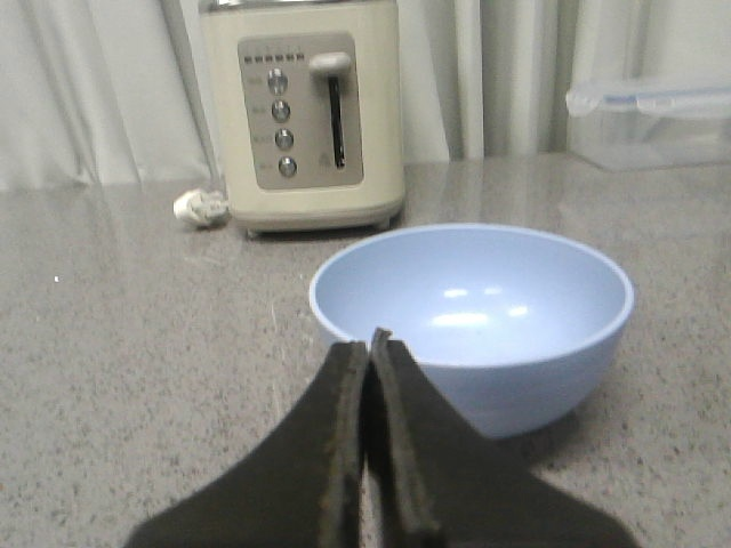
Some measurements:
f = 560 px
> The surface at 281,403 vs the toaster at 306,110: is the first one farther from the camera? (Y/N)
N
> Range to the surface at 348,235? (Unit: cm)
It's roughly 46.2 centimeters from the lens.
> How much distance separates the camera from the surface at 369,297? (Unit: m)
I'd say 0.284 meters.
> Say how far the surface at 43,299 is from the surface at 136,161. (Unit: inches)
They're about 13.1 inches apart.
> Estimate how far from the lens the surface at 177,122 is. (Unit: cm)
The camera is 66.5 centimeters from the surface at 177,122.
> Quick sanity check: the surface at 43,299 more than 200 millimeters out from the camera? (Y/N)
Y
